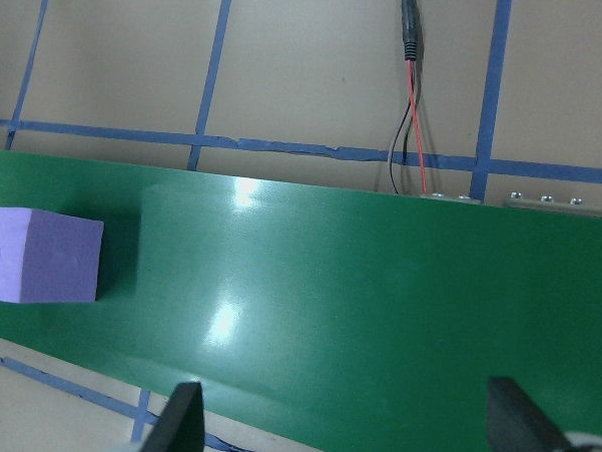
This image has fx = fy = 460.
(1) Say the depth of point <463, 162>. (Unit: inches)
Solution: around 12.8 inches
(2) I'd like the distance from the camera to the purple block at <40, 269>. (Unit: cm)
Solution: around 30.3 centimeters
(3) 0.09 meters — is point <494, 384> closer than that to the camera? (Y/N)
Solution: N
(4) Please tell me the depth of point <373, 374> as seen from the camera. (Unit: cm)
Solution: around 26.1 centimeters
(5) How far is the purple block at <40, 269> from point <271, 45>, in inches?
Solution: around 10.0 inches
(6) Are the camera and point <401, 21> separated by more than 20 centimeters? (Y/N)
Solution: Y
